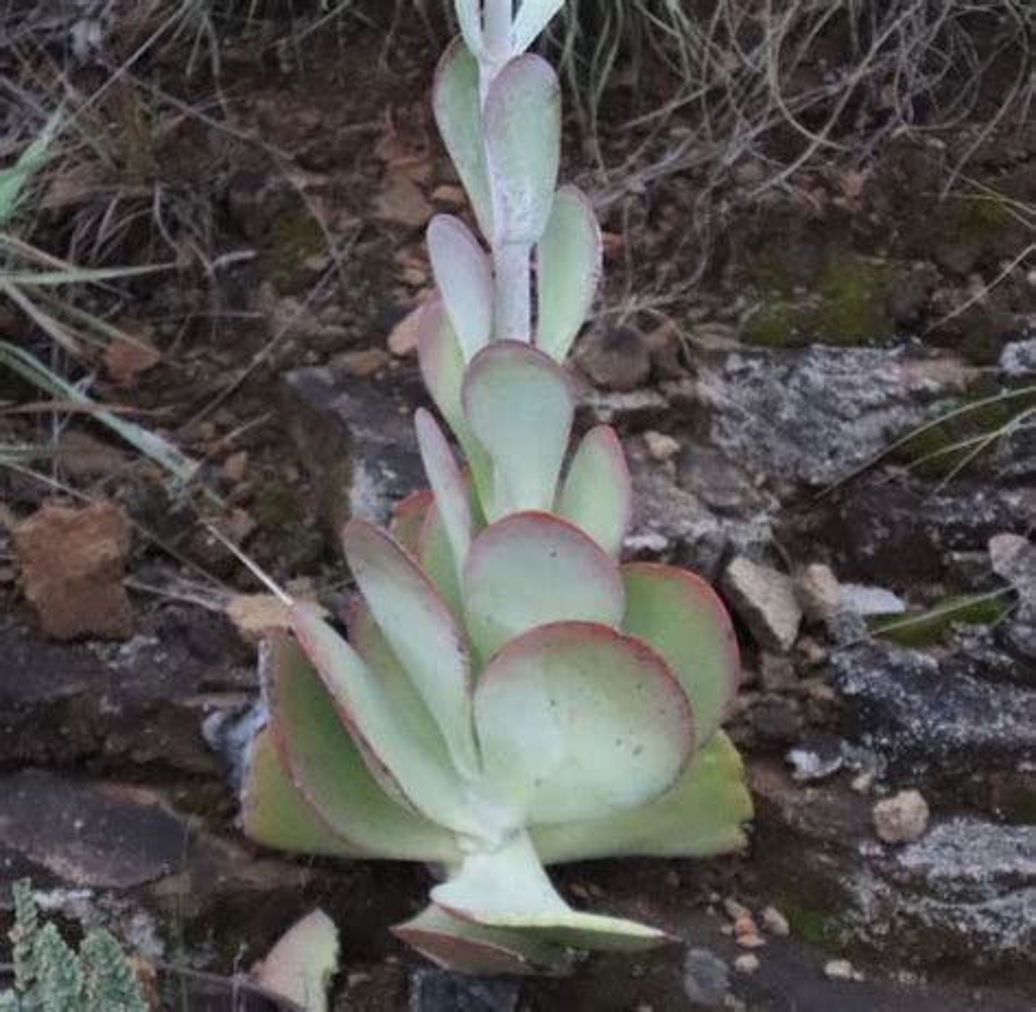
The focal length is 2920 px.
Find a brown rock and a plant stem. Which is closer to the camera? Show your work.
Brown rock: pixel (77, 571), depth ≈ 154.0 cm
Plant stem: pixel (514, 291), depth ≈ 133.0 cm
Depths: 133.0 < 154.0
Closer to the camera: plant stem
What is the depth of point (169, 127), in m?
1.876
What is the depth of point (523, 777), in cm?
133.8
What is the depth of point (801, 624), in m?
1.553
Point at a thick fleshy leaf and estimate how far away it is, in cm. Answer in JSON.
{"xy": [418, 632], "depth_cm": 133.2}
